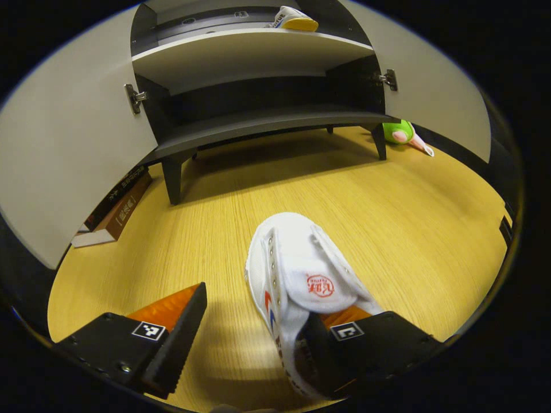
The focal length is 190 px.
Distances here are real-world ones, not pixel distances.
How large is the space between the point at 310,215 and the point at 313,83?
18.11 inches

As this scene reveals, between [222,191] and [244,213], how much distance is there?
0.091m

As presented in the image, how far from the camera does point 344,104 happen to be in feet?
1.197

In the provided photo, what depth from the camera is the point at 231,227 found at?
250mm

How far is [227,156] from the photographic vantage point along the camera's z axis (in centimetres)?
47.2

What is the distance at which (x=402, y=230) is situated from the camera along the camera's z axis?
19.7 centimetres

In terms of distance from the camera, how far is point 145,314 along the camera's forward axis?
7.4 centimetres

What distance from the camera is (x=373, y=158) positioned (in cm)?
36.2

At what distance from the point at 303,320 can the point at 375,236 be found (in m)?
0.149

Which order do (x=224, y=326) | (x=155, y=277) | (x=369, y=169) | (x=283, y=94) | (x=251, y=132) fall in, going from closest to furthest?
(x=224, y=326), (x=155, y=277), (x=251, y=132), (x=369, y=169), (x=283, y=94)

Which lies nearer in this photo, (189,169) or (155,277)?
(155,277)

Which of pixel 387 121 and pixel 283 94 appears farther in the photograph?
pixel 283 94

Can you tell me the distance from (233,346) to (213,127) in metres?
0.350

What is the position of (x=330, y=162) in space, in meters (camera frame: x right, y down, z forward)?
(0.117, -0.104, 0.365)

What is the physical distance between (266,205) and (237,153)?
27.6cm

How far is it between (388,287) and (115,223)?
43.1 cm

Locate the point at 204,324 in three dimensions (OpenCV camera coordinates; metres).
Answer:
(-0.066, 0.134, 0.135)

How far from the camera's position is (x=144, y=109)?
7.77 inches

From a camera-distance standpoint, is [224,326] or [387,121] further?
[387,121]

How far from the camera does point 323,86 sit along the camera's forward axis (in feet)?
1.388

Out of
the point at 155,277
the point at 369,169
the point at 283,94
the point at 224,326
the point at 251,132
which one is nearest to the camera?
the point at 224,326

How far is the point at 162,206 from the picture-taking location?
0.317 m

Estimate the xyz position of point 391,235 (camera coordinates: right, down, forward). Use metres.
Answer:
(0.147, 0.040, 0.195)
